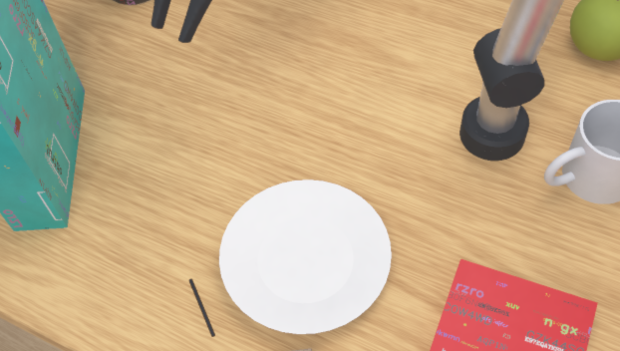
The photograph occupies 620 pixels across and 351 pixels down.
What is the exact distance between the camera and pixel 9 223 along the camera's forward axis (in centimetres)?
86.0

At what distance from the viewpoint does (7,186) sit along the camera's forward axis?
798 mm

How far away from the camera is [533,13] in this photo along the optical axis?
722 mm

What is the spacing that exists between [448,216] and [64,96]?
1.465ft

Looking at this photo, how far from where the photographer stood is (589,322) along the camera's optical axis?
76.8 cm

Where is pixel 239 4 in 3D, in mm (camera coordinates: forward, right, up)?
(1043, -92, 223)

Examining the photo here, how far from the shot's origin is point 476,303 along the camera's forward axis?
78.3 cm

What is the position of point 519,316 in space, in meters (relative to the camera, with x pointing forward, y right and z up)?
(0.774, 0.200, -0.135)

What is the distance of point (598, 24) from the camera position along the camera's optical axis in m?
0.91

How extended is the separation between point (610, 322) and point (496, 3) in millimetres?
430

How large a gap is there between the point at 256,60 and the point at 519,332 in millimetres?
453

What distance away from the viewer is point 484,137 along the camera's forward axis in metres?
0.87

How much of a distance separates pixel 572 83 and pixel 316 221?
0.35 m

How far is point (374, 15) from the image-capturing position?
101.9 cm
